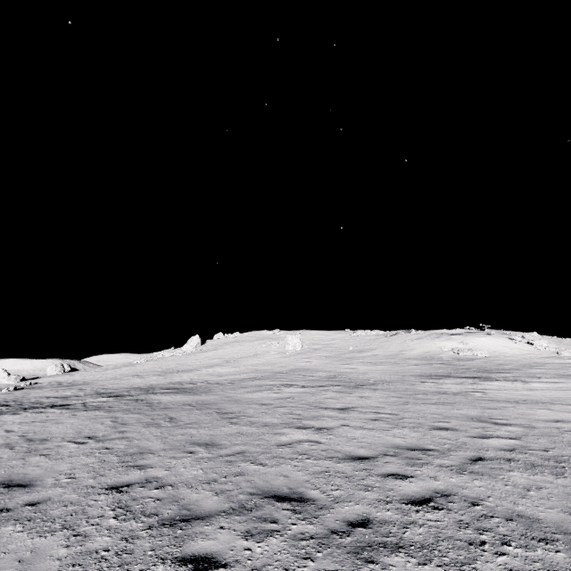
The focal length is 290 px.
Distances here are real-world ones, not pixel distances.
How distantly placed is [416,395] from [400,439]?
7468mm

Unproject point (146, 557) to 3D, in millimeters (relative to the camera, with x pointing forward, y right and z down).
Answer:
(3750, -1822, 3568)

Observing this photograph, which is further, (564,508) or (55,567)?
(564,508)

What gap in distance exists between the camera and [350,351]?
37.9 meters

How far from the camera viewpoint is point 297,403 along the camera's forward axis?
45.7ft

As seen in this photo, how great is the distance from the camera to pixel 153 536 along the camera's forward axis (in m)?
4.18

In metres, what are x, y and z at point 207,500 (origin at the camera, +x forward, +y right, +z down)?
(5.17, -1.41, 3.90)

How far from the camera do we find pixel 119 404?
15844 millimetres

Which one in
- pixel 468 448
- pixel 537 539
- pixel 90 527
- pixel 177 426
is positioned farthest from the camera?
pixel 177 426

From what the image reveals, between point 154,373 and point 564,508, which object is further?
point 154,373

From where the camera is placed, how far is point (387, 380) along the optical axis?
19750 millimetres

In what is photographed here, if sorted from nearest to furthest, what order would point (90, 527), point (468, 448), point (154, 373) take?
point (90, 527) → point (468, 448) → point (154, 373)

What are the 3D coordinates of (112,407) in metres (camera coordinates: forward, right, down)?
(15.07, -9.11, 6.43)

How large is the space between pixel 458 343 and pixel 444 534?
35.0 m

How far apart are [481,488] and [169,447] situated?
7.67 metres

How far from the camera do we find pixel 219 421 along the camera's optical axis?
11055mm

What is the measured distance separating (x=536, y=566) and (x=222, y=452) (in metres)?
6.45

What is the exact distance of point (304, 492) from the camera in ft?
17.7

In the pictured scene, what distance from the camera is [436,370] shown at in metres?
23.1

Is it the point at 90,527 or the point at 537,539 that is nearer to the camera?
the point at 537,539

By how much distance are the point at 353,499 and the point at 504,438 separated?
593 centimetres

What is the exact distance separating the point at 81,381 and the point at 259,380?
26.9 meters

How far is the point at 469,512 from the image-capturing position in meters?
4.57
